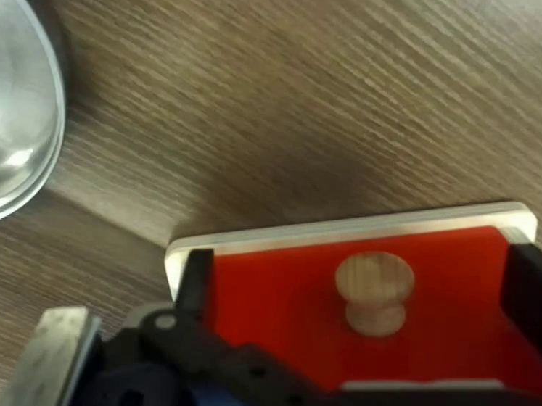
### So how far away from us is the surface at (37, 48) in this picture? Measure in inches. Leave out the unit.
7.2

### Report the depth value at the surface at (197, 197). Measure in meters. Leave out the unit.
0.214

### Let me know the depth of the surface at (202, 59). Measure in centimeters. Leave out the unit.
18.7

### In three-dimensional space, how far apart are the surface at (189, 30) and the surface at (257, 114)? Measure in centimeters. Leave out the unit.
3.8

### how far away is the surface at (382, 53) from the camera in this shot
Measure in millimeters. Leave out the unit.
188

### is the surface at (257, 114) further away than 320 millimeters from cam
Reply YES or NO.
NO.

